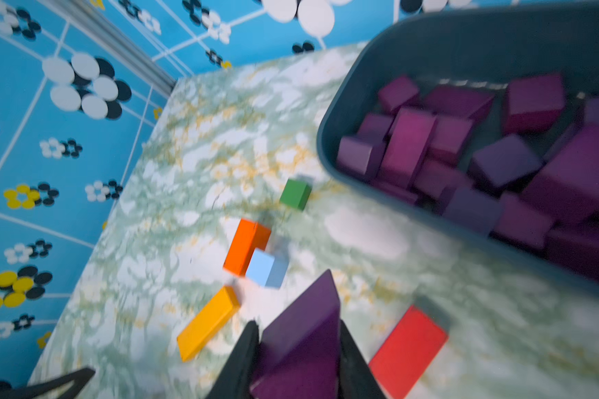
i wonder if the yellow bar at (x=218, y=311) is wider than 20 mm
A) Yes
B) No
A) Yes
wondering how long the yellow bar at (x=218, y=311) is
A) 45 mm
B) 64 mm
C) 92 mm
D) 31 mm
C) 92 mm
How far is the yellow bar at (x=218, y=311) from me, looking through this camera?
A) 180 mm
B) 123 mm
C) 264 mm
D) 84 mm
C) 264 mm
